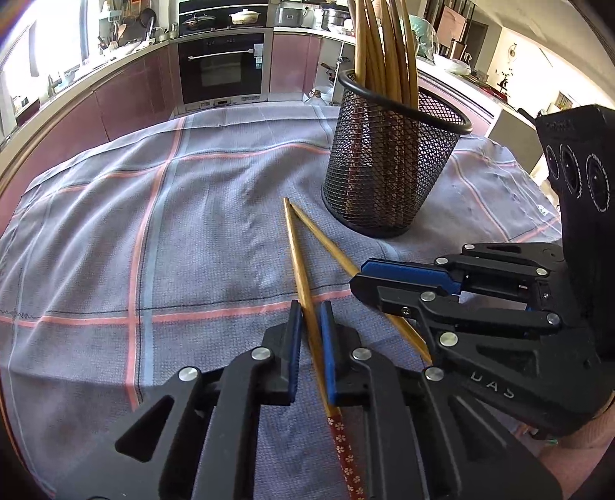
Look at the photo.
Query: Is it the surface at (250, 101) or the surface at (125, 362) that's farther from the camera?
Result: the surface at (250, 101)
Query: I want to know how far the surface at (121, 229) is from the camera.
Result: 138 mm
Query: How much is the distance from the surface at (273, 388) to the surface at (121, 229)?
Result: 161 mm
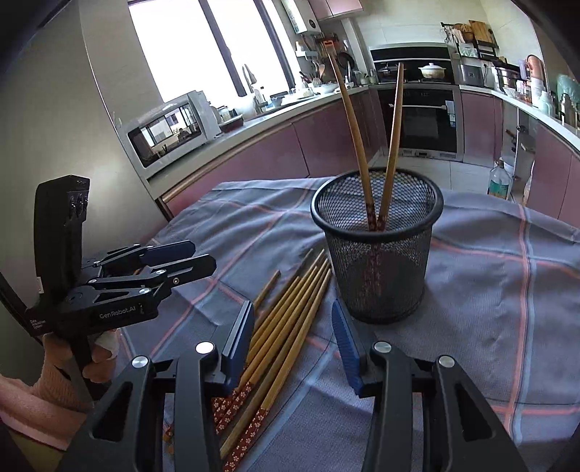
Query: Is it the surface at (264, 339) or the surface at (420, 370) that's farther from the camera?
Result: the surface at (264, 339)
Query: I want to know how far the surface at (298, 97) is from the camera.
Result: 1534 mm
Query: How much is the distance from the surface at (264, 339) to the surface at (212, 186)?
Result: 654 mm
